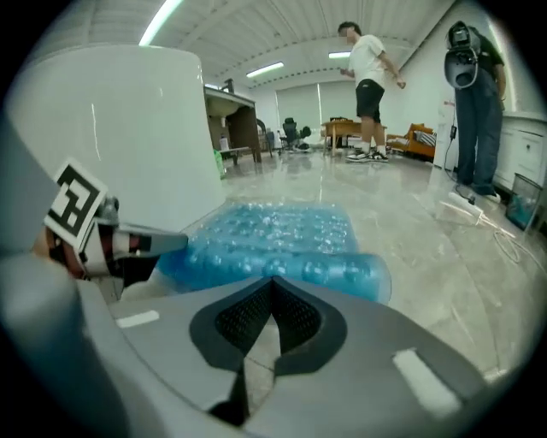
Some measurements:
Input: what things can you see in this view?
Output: there's a gripper, a bumpy blue see-through sheet that's partly rolled, a big white panel, two people, some desks and chairs, and cables on a shiny floor.
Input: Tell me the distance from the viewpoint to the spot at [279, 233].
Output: 29.2 cm
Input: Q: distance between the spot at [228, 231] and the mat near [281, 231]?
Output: 13.7 cm
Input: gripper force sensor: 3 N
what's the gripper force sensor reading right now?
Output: the gripper force sensor reads 3 N.
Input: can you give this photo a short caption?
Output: a robot gripper hovers near a partly rolled blue sheet while two people stand in the room behind.
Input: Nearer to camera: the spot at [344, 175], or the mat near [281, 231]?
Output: the mat near [281, 231]
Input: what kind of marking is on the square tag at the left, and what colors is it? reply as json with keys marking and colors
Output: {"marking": "blocky fiducial-style pattern", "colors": ["black", "white"]}
